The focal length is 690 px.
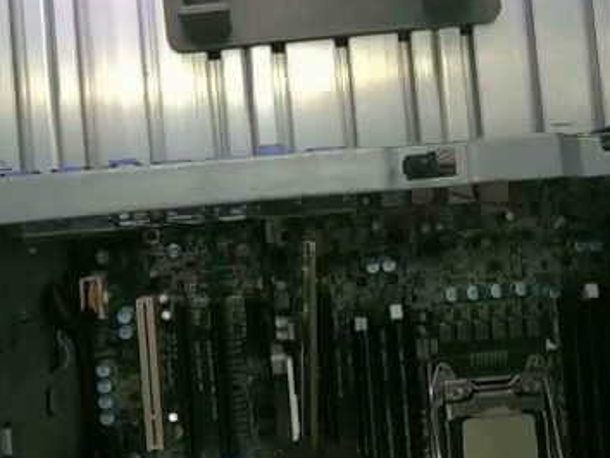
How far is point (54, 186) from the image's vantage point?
24.3cm

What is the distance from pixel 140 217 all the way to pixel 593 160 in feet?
0.625

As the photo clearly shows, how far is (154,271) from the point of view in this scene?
0.385 metres

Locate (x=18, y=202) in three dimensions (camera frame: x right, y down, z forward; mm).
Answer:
(-104, -10, 242)

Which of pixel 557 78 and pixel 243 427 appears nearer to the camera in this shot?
pixel 243 427

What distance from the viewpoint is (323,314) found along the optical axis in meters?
0.397

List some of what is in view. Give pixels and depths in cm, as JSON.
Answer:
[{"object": "square silver processor socket", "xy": [491, 443], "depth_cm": 40.2}]

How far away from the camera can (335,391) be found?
40.1cm

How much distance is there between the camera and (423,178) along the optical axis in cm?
25.5

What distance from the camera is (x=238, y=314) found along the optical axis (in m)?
0.398

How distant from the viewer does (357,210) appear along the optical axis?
1.323 feet

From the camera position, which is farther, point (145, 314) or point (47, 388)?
point (145, 314)

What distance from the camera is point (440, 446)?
0.406m

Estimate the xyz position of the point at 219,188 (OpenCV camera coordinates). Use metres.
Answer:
(-0.031, -0.015, 0.248)

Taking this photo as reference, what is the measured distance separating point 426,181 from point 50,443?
22.1 centimetres

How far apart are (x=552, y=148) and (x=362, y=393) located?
200mm

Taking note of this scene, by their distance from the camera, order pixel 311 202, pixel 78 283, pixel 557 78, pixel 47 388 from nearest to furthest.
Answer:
pixel 311 202
pixel 47 388
pixel 78 283
pixel 557 78

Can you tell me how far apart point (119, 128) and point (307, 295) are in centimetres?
15.3
